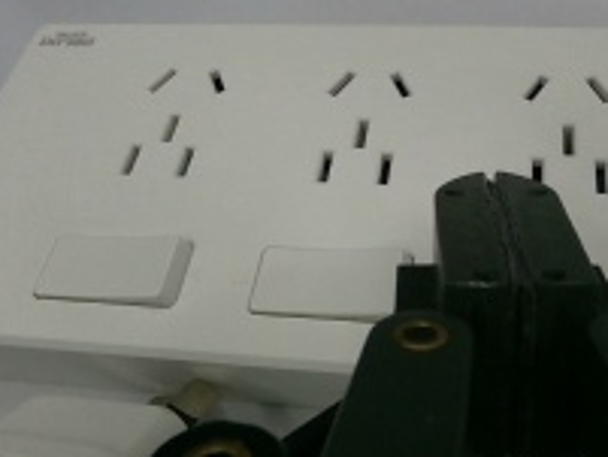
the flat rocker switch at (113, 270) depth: 13.6 centimeters
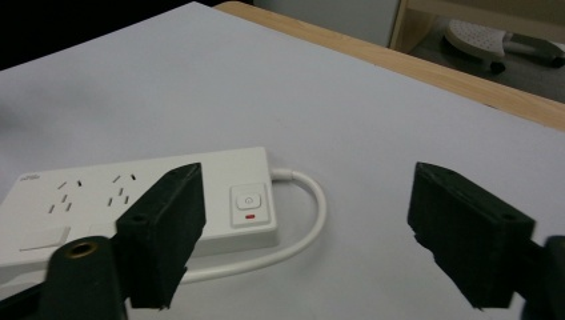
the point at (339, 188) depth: 25.9 centimeters
